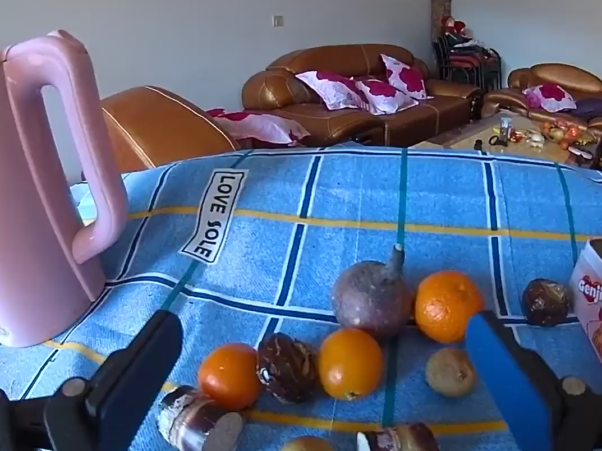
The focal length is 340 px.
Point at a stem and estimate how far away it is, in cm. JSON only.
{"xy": [396, 262], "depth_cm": 19.0}
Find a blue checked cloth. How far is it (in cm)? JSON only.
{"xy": [333, 202], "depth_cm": 28.4}
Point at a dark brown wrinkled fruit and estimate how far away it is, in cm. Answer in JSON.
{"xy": [288, 367], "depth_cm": 15.4}
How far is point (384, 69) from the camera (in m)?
2.819
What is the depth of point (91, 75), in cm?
17.3
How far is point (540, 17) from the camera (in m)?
2.859
